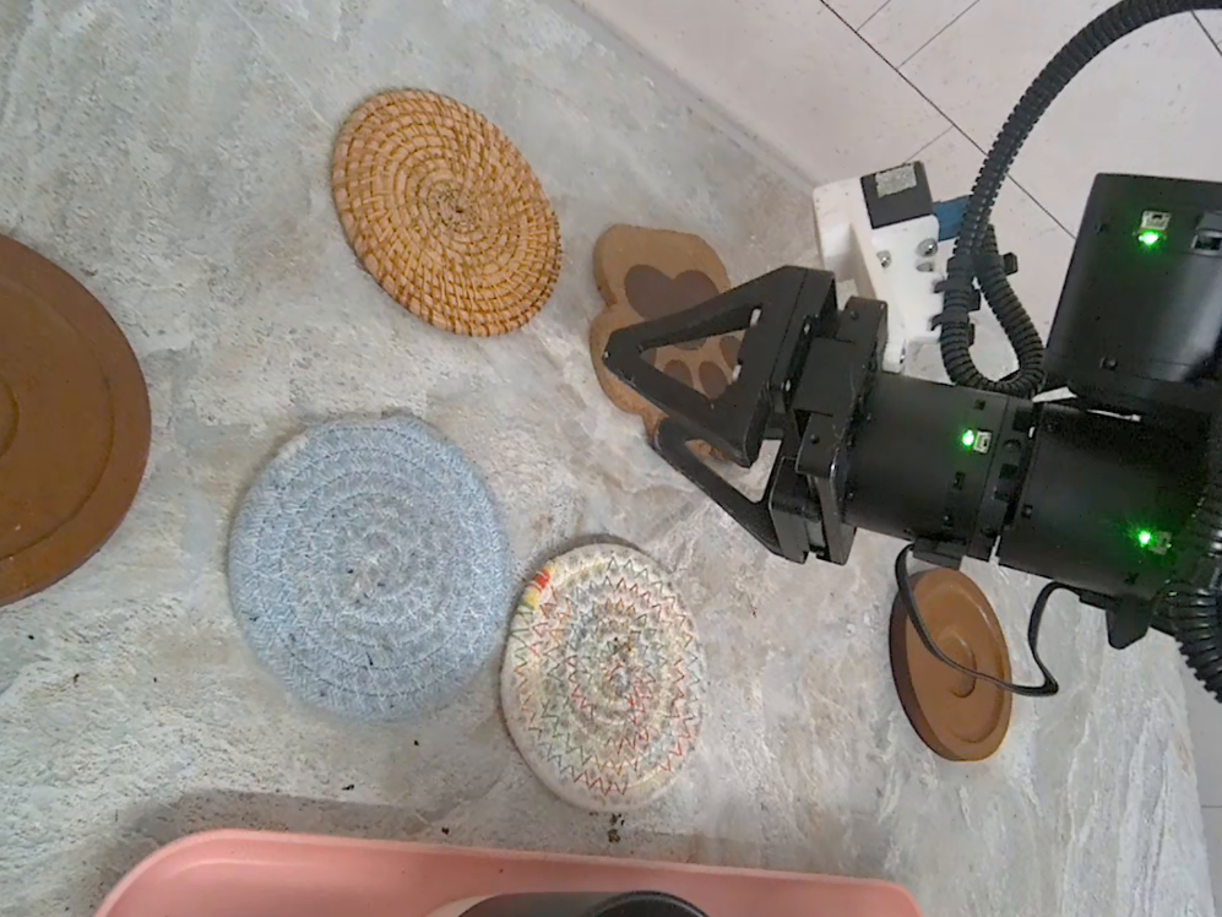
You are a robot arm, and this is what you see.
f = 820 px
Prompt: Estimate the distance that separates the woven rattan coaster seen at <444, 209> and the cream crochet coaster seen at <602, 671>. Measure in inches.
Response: I get 7.9 in.

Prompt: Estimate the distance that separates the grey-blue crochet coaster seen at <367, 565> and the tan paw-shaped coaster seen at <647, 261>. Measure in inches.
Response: I get 8.5 in.

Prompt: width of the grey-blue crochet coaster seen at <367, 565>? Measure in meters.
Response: Around 0.106 m across.

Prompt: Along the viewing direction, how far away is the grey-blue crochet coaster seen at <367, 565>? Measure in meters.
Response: 0.301 m, roughly.

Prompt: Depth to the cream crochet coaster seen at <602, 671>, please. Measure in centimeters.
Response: 35.1 cm or so.

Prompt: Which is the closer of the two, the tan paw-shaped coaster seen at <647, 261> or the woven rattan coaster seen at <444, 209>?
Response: The closer one is the woven rattan coaster.

